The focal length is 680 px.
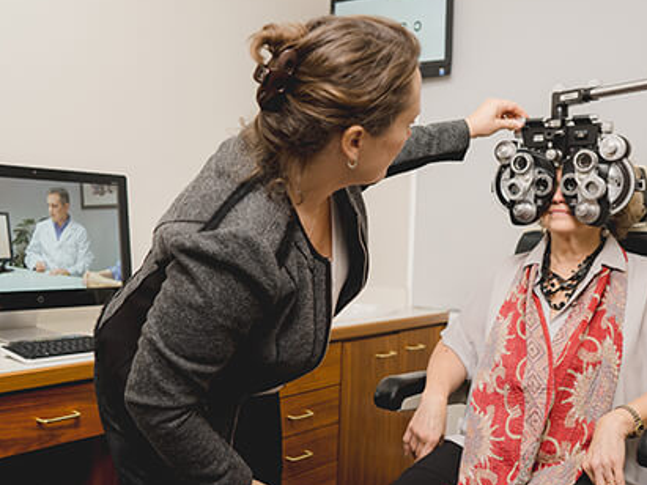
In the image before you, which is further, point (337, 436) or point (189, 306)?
point (337, 436)

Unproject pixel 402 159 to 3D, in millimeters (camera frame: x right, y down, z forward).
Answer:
(145, -152, 1256)

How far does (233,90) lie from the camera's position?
2.62 meters

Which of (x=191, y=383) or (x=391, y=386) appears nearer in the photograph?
(x=191, y=383)

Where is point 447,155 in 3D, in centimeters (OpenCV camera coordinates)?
(24, -17, 133)

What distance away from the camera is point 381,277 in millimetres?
2857

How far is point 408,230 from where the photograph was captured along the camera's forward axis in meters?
2.79

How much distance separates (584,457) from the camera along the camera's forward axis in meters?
1.30

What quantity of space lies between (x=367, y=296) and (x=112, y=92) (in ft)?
4.27

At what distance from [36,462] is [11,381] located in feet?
1.38

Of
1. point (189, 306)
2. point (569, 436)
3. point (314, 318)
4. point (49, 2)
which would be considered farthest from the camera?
point (49, 2)

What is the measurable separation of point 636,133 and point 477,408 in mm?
1236

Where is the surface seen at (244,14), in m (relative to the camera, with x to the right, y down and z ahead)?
(-0.30, -0.86, 2.65)

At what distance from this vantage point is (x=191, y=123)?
8.07 feet

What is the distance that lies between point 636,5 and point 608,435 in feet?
5.21

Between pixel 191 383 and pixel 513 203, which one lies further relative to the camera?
pixel 513 203

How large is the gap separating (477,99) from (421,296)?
2.64ft

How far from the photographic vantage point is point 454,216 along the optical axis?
8.71ft

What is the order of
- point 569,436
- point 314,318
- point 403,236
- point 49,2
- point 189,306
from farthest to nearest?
point 403,236, point 49,2, point 569,436, point 314,318, point 189,306

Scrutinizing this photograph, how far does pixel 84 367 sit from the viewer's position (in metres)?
1.45

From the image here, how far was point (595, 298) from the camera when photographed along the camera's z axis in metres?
1.46

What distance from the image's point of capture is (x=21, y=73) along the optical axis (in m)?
1.97

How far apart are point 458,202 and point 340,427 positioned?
102 cm
